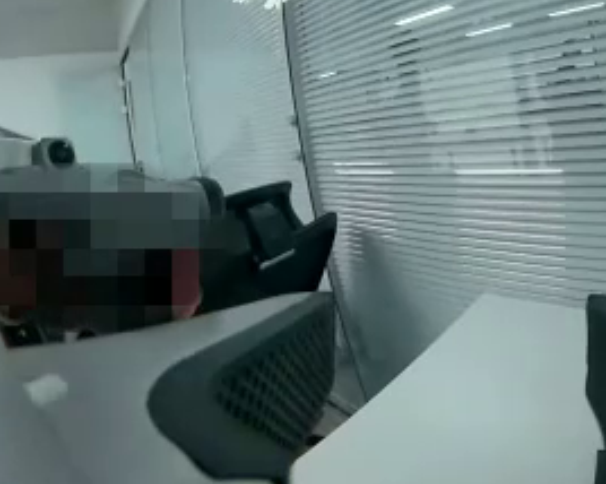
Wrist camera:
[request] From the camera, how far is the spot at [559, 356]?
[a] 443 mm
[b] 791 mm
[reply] a
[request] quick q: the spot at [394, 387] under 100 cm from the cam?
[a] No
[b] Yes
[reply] b
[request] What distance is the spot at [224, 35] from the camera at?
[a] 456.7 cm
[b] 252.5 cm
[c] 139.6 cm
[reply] c
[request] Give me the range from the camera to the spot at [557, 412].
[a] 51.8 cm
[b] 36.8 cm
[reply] b
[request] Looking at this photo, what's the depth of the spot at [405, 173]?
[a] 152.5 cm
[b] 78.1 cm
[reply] b
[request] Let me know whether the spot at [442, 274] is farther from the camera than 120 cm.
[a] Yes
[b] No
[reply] b
